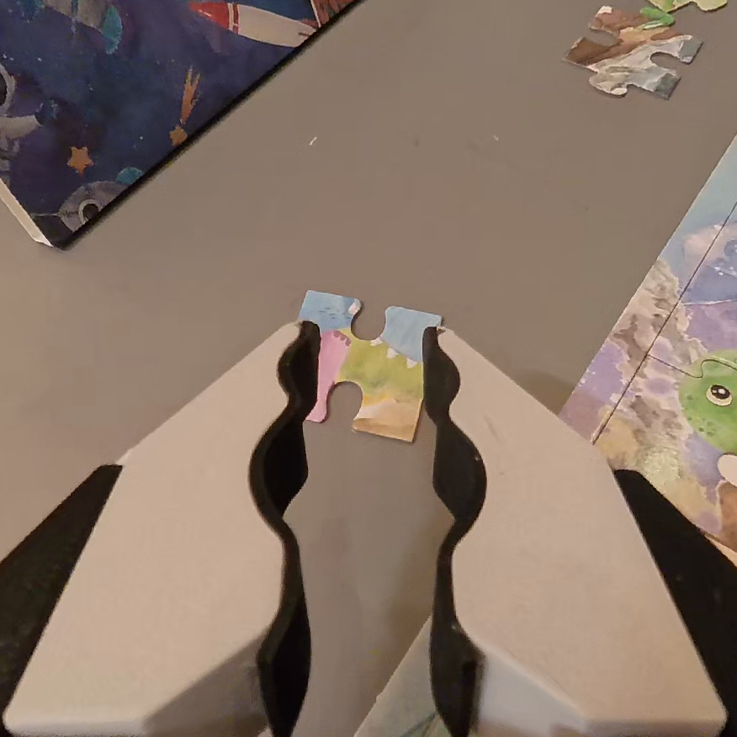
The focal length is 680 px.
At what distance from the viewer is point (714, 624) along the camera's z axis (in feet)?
0.233

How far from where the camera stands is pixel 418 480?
7.47 inches

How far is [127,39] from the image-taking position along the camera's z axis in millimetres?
232

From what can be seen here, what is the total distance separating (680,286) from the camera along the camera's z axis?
0.742ft

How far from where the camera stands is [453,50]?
29.5 cm

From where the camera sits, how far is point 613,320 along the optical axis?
219 millimetres

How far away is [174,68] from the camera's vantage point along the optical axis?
24.9cm

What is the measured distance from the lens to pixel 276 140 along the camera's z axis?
0.869ft

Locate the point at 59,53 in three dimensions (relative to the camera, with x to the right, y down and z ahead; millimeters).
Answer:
(-95, -96, 217)

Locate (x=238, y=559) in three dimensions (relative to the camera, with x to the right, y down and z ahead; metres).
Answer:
(-0.015, 0.023, 0.080)

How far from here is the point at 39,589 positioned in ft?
0.250
